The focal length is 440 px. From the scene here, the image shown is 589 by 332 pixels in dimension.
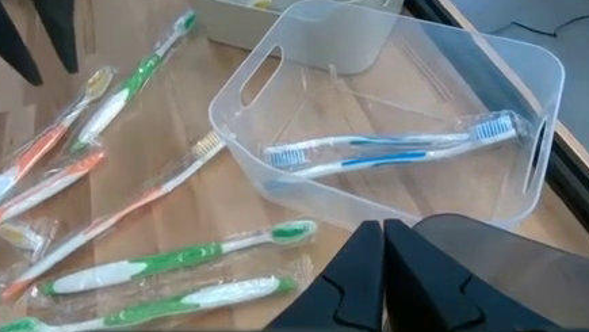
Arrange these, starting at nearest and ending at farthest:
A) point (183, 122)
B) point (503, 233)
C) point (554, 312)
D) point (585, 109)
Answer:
point (554, 312)
point (503, 233)
point (183, 122)
point (585, 109)

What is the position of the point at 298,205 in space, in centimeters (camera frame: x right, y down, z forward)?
(0.4, 2.7, 30.6)

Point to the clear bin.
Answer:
(498,65)

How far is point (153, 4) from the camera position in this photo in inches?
19.33

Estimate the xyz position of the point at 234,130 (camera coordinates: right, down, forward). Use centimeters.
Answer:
(-4.0, -2.4, 30.6)

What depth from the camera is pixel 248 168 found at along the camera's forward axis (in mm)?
298

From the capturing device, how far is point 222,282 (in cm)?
29.1

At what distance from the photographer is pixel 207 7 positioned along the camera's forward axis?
397 mm

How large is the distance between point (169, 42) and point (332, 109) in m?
0.188

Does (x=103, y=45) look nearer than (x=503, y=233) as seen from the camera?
No

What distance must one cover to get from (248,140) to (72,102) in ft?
0.622

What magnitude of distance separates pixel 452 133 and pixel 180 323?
22.6cm

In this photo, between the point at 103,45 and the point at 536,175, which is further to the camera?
the point at 103,45

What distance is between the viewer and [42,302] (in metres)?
0.302

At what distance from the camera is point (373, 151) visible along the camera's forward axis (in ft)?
1.034

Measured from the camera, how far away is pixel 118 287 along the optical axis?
0.985 ft

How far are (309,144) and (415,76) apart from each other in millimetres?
122

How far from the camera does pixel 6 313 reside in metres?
0.303
